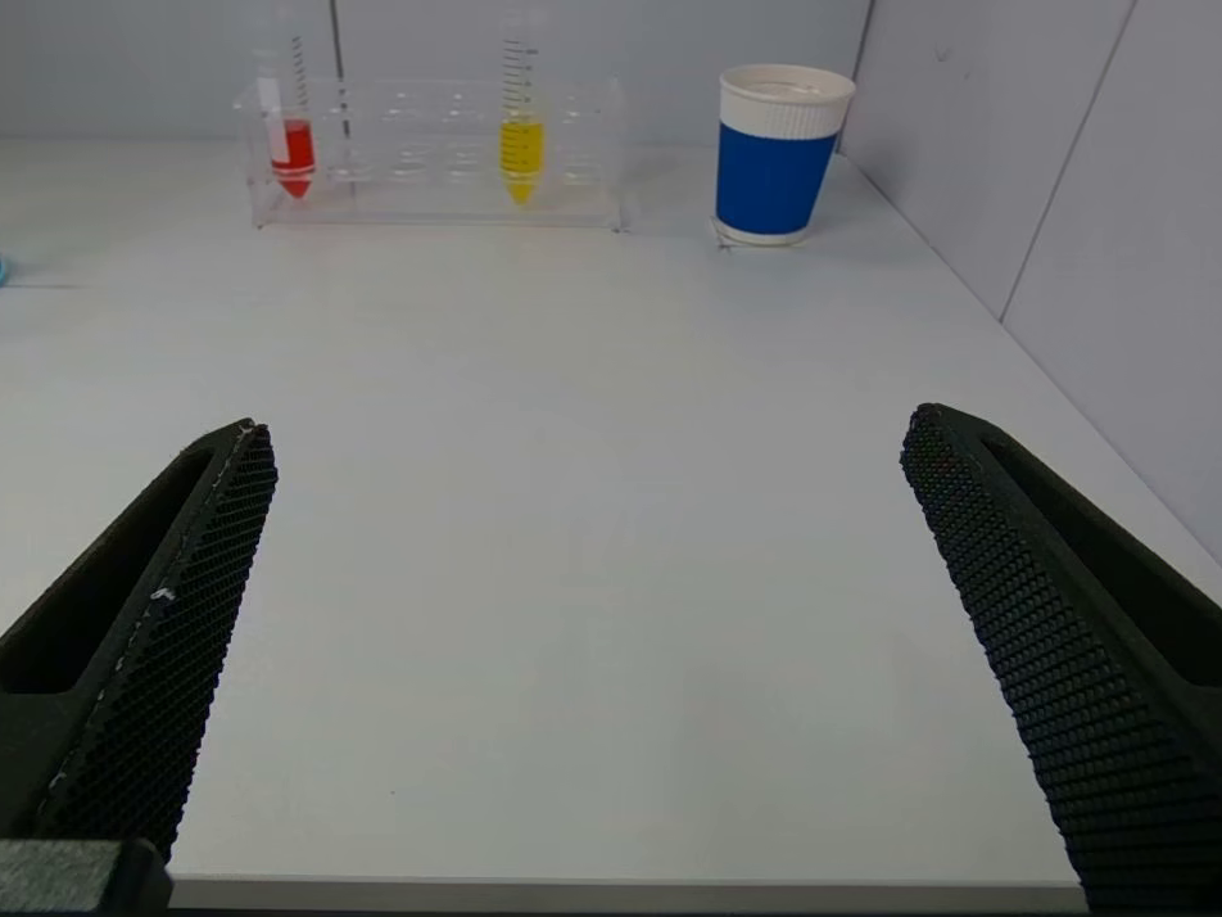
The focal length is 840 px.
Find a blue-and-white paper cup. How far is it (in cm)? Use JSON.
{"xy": [783, 104], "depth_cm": 46.0}
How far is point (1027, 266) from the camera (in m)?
0.430
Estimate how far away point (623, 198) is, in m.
0.582
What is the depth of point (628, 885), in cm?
21.4
